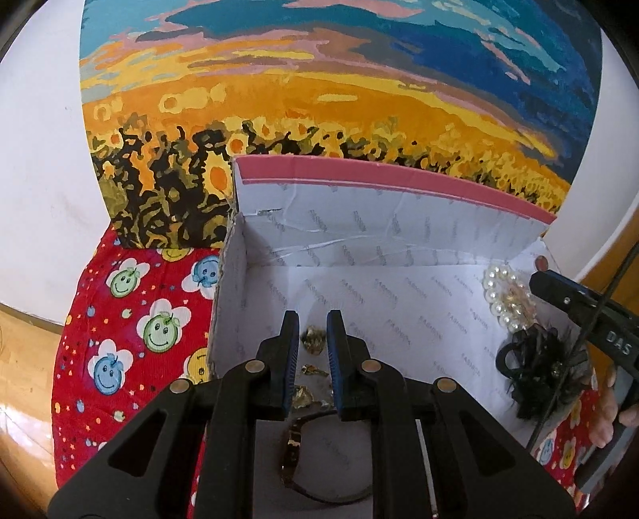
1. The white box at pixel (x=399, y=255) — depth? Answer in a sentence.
The camera is separated from the white box at pixel (x=399, y=255) by 18.9cm.
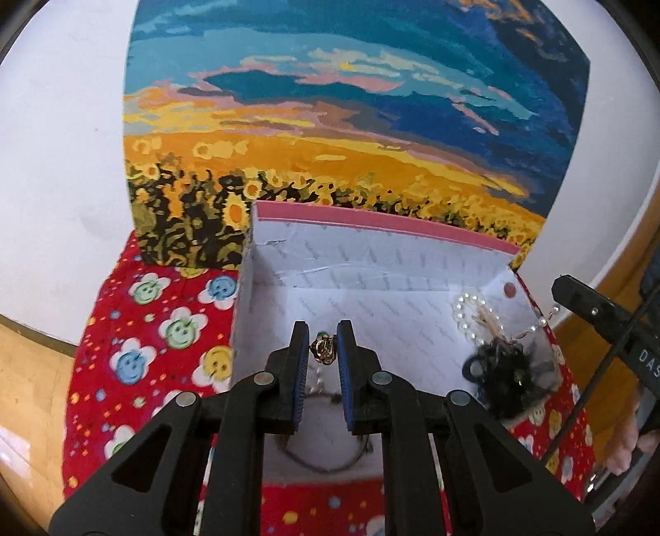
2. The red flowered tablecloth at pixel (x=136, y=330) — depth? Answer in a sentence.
The camera is separated from the red flowered tablecloth at pixel (x=136, y=330) by 16.7cm.
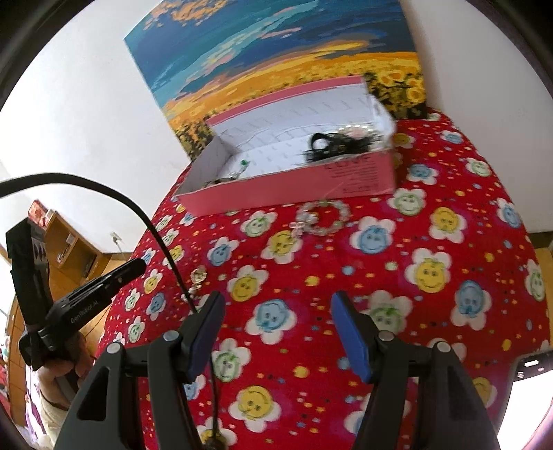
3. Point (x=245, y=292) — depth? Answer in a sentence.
The camera is separated from point (x=245, y=292) by 19.3cm.
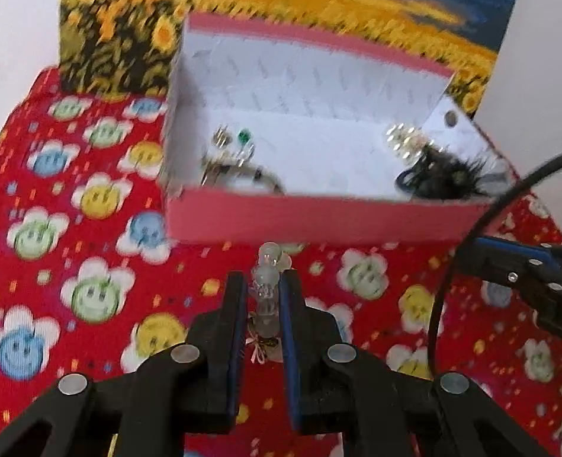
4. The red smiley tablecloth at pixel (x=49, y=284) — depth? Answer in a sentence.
The camera is separated from the red smiley tablecloth at pixel (x=49, y=284) by 17.5cm.
